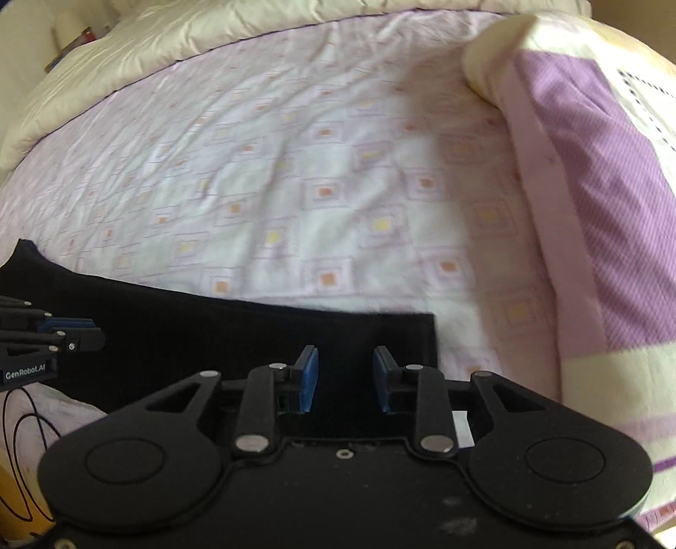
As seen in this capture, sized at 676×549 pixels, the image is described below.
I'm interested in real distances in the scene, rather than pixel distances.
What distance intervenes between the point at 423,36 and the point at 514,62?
0.28 metres

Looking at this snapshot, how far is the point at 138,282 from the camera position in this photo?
264mm

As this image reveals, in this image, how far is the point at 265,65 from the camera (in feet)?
1.38

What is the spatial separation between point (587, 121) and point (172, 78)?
0.68m

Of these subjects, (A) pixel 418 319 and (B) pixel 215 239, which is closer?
(A) pixel 418 319

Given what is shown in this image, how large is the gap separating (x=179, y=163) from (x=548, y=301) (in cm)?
41.0

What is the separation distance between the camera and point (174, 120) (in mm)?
385

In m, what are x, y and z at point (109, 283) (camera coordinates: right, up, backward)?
(-0.252, -0.006, -0.262)

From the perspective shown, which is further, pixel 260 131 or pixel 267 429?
pixel 260 131

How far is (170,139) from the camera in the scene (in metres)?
0.36

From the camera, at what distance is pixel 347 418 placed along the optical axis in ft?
0.55

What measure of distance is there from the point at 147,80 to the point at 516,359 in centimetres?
82.4

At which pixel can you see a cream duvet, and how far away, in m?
(211, 30), 0.451 m

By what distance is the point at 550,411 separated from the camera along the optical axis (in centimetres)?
6.0

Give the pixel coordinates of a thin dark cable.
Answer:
[14,443]

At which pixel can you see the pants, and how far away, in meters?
[236, 333], 0.220 meters

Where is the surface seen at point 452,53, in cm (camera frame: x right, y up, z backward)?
(15.5, 33.7, -36.9)

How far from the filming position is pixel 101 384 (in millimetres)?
213

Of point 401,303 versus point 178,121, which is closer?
point 401,303

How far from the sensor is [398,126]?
30.2 cm
